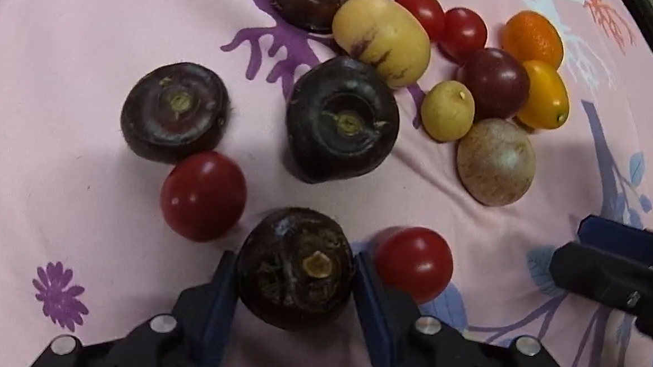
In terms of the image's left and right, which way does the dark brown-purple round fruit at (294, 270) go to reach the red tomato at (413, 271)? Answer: Right.
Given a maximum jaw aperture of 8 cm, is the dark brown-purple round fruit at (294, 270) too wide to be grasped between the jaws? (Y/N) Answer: N.
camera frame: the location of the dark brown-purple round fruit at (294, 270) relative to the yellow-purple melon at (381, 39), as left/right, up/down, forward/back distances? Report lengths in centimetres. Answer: Left: 3.3 cm / down: 8.2 cm / back: 1.8 cm.
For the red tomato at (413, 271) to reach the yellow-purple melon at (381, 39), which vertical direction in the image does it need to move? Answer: Up.
